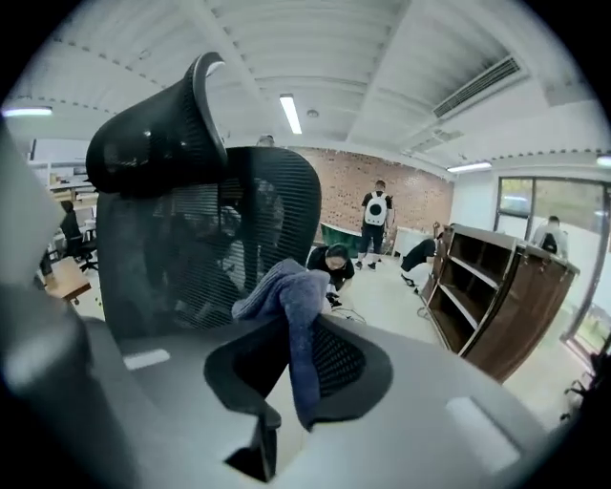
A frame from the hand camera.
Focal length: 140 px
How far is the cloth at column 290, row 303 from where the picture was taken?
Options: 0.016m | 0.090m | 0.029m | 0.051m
0.090m
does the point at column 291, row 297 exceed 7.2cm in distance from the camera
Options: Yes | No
Yes
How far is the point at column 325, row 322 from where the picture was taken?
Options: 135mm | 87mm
87mm
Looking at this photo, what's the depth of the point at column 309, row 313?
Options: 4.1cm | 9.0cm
9.0cm
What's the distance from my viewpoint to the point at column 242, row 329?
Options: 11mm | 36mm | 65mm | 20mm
65mm
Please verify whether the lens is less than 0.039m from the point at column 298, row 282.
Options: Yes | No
No
